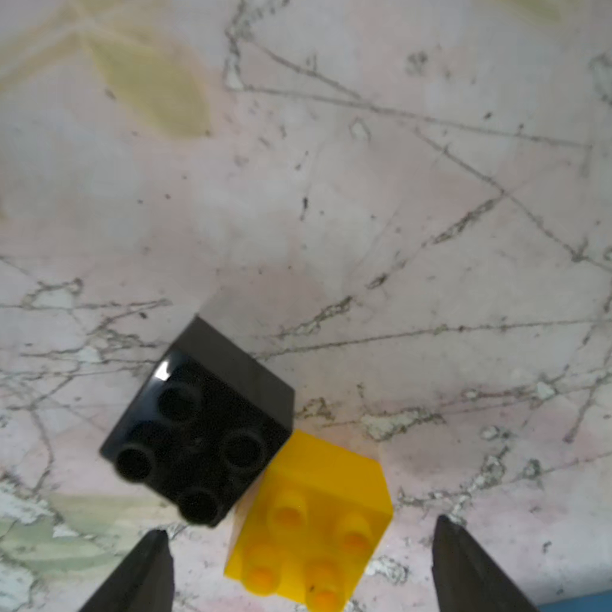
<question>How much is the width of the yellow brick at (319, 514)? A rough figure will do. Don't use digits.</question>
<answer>twenty-nine millimetres</answer>
